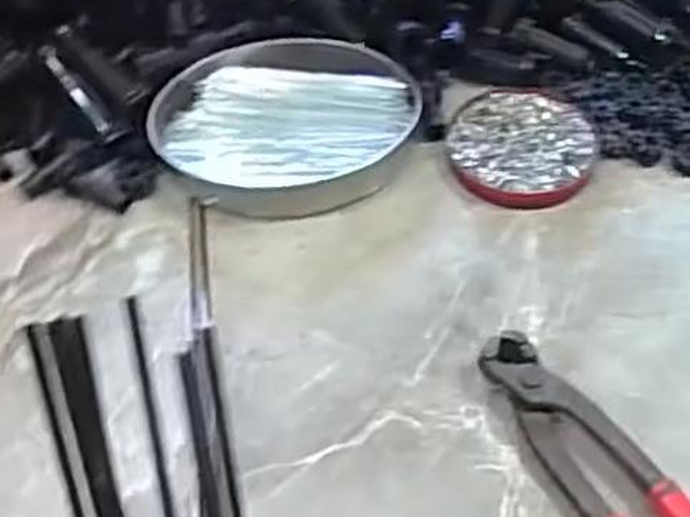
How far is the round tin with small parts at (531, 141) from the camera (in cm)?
49.7
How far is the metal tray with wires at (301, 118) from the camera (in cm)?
49.1
